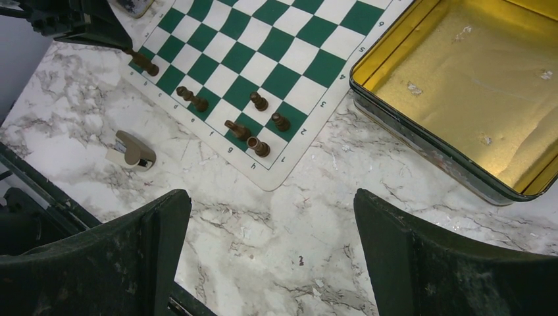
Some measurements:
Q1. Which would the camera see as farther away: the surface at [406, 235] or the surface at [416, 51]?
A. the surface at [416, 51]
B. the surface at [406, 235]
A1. A.

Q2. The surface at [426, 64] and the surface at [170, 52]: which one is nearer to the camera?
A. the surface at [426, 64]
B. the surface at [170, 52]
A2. A.

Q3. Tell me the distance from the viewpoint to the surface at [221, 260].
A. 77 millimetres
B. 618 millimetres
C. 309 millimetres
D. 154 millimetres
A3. C.

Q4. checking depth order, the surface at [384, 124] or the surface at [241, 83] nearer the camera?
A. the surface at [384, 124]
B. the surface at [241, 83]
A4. A.

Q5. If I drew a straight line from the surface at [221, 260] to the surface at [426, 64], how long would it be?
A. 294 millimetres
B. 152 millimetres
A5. A.

